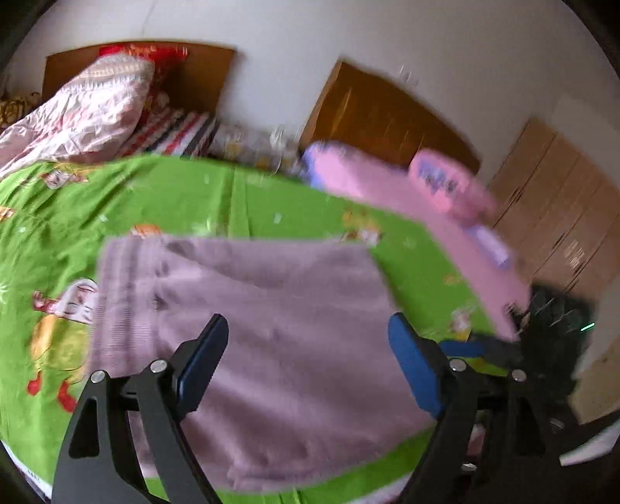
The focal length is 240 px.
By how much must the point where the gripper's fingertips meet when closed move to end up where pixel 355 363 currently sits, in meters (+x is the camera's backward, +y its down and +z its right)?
(-0.087, 0.070, 0.047)

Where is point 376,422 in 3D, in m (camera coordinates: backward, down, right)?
(-0.179, 0.155, 0.063)

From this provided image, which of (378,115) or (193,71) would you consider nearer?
(193,71)

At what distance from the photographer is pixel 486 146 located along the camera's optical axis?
6.191ft

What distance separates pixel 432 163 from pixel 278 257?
1.629 metres

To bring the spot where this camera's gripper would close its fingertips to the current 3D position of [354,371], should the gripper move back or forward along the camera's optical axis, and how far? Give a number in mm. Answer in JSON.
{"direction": "forward", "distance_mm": 80}

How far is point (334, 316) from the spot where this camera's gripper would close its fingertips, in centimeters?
12.4

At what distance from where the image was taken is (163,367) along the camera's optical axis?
68 millimetres

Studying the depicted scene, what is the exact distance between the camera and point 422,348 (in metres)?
0.085

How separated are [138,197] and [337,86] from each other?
1390mm

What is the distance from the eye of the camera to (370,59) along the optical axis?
1.162 meters

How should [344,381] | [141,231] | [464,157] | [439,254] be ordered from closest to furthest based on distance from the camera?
[344,381], [141,231], [439,254], [464,157]

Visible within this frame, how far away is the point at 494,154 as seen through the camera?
198.1 centimetres

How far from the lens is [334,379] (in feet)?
0.650

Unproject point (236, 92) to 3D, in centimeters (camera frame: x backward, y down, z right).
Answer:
(-117.1, -100.3, -44.3)

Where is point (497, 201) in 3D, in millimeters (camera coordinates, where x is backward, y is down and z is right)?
(-2234, -688, 2329)

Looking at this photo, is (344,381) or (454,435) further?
(344,381)

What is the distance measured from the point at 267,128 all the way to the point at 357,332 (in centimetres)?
152.2

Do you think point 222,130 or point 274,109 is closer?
point 222,130

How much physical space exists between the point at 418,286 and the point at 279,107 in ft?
4.612

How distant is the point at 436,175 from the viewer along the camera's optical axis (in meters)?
1.409

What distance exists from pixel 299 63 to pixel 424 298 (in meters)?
1.472

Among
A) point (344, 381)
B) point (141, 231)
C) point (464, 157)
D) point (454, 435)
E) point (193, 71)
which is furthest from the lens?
point (464, 157)

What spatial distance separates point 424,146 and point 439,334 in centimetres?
174.1

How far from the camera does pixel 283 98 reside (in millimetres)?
1278

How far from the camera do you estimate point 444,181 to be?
135.7 cm

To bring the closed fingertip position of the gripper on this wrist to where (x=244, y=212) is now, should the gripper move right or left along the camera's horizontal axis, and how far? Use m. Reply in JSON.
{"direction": "left", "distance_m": 0.101}
